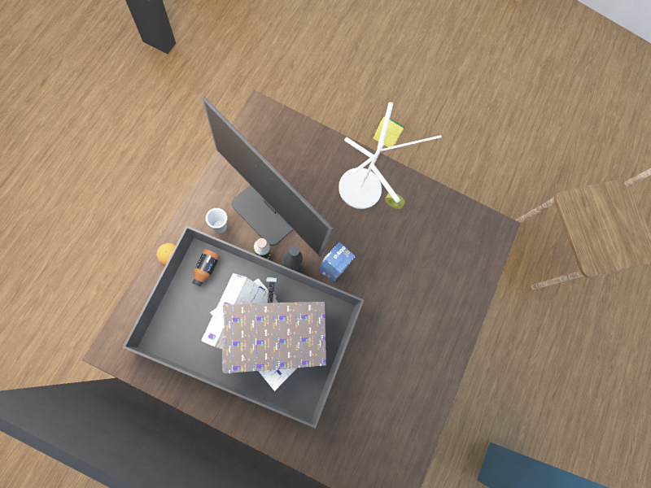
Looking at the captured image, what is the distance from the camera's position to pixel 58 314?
87.20 inches

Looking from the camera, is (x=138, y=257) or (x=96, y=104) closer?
(x=138, y=257)

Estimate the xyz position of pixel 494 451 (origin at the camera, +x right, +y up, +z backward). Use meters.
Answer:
(0.839, -1.033, -2.201)

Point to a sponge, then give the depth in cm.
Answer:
[391,132], 136.7 cm

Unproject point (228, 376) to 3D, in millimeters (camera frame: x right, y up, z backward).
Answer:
(-305, -415, -1390)

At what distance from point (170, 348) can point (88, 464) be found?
51.7 cm

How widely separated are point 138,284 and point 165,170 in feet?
3.930

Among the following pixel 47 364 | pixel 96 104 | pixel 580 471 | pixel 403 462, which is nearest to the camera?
pixel 403 462

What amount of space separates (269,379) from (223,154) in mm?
730

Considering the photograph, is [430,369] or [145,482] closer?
[145,482]

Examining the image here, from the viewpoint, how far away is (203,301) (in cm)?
144.0

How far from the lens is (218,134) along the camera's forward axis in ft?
4.343

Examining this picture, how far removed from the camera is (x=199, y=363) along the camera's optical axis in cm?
139.1

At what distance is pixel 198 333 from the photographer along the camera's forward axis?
4.635 ft

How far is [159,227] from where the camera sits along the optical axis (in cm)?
238.0

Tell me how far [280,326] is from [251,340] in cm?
9.2

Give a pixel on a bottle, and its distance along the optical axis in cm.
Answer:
[205, 267], 141.3 cm

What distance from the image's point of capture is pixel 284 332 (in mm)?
1309

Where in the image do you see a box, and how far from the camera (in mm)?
(336, 262), 1331 mm

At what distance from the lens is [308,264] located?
1511mm
